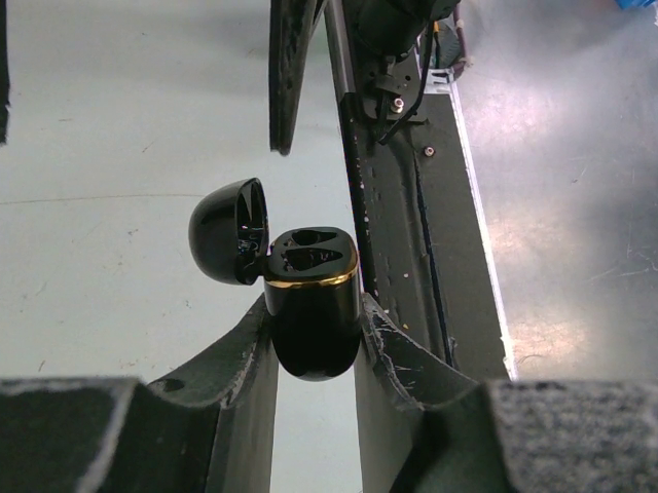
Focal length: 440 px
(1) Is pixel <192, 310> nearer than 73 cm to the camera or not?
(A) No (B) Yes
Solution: B
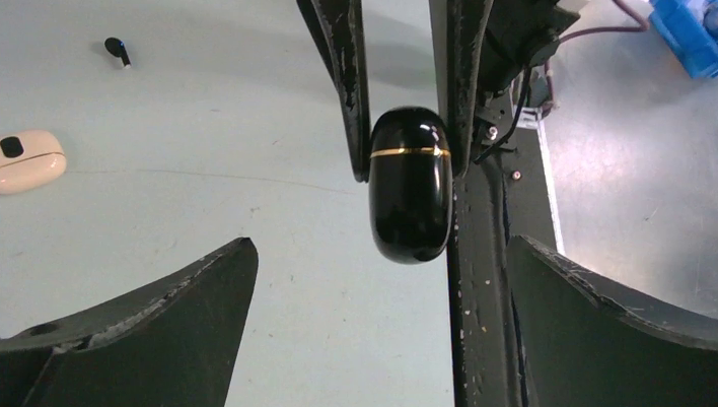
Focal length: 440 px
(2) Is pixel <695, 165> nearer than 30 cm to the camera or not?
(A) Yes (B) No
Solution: B
